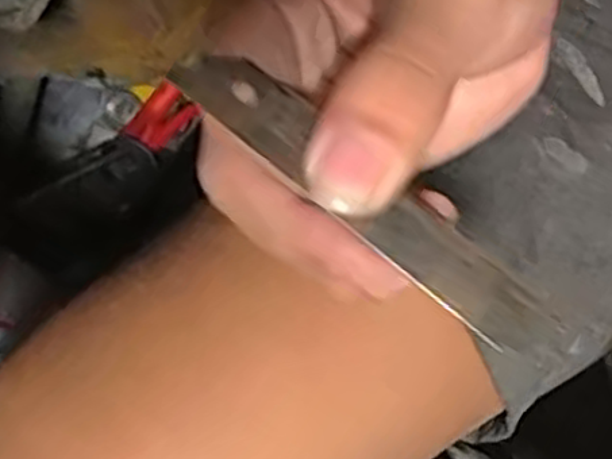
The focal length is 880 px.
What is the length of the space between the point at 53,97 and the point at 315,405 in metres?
0.72

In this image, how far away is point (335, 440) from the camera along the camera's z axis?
1.018 ft

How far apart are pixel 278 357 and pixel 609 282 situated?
15.8 centimetres

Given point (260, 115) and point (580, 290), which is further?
point (580, 290)

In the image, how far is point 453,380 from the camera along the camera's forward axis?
13.41 inches

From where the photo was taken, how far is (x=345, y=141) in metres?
0.19

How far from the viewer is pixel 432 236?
0.19 metres

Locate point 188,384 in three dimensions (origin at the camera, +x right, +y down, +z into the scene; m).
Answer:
(-0.034, 0.048, 0.296)

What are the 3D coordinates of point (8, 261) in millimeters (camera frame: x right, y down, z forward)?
(-139, 16, 489)

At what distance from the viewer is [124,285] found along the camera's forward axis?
1.032ft

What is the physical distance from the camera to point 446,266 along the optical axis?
0.19 meters

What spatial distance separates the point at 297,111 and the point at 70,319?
142mm

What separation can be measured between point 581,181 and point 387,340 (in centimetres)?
11.3

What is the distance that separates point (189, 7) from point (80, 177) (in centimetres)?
17.5

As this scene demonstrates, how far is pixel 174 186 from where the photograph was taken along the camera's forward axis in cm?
87.9

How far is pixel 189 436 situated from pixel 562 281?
0.526 ft

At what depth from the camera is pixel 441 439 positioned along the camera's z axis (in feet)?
1.18

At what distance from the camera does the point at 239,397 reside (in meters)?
0.30

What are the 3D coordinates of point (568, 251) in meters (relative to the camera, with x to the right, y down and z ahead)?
(0.109, 0.010, 0.356)
